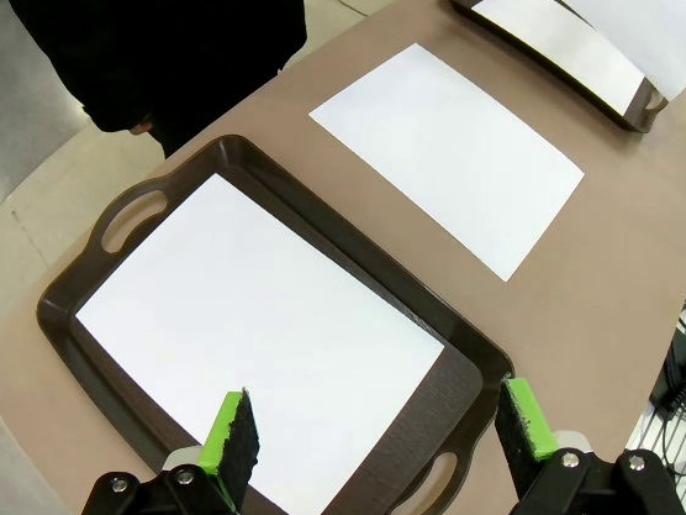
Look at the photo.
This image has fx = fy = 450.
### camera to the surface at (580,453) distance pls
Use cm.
9.0 centimetres.

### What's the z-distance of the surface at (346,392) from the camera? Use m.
0.389 metres.

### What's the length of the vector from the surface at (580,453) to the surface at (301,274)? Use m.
0.352 metres.

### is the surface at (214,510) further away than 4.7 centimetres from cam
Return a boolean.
True

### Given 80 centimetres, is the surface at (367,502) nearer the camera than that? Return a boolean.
True

